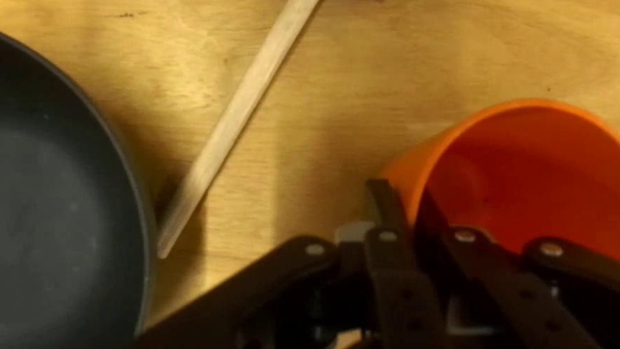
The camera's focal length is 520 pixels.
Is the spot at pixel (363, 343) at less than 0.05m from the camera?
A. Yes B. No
B. No
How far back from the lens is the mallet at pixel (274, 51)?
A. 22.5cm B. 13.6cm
A. 22.5cm
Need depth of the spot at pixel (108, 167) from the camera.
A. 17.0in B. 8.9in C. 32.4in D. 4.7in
B. 8.9in
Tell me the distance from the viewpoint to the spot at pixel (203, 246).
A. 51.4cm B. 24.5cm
B. 24.5cm
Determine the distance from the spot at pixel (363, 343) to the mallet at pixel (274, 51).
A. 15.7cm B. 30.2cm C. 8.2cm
A. 15.7cm
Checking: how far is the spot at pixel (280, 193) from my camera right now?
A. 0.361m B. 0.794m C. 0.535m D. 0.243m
D. 0.243m
